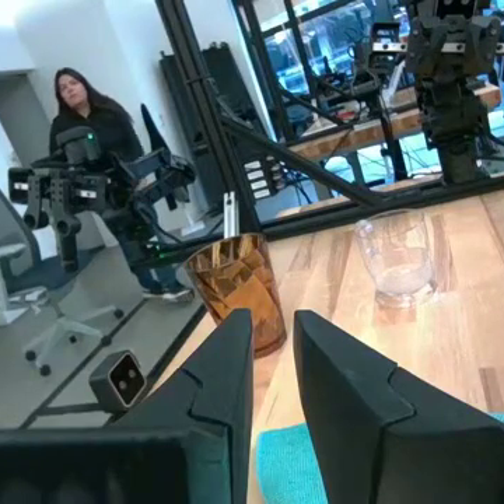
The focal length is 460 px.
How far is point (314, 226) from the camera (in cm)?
79.0
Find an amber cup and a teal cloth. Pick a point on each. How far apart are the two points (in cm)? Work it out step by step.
Amber cup: at (228, 268), depth ≈ 45.6 cm
Teal cloth: at (287, 469), depth ≈ 31.0 cm
Difference across the image ≈ 14.0 cm
Depth difference = 45.6 - 31.0 = 14.6 cm
Total distance = √(difference across the image² + depth difference²) = √(14.0² + 14.6²) = 20.2 cm
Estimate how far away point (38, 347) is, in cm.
309.4
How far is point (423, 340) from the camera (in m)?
0.41
